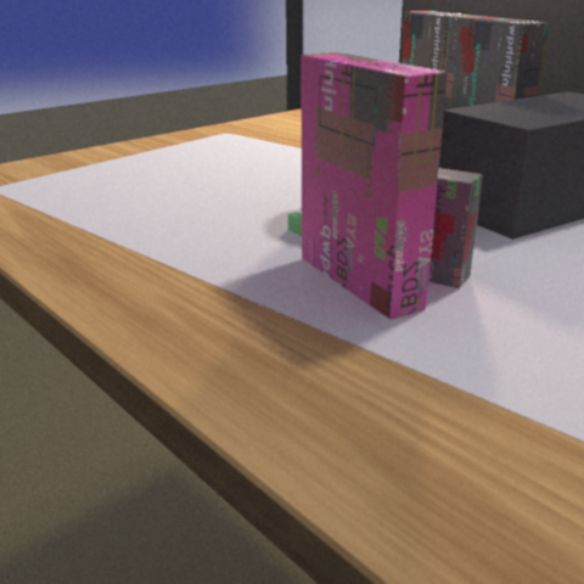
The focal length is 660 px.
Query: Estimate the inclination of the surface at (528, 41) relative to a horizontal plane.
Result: About 89 degrees.
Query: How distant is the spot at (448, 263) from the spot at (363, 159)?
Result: About 9.6 cm.
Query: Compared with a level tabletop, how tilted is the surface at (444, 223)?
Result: About 90 degrees.
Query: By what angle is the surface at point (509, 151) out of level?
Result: About 90 degrees.
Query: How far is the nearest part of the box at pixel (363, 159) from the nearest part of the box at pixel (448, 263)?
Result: About 2.3 cm.
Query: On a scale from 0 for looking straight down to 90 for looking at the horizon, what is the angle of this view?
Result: About 64 degrees.
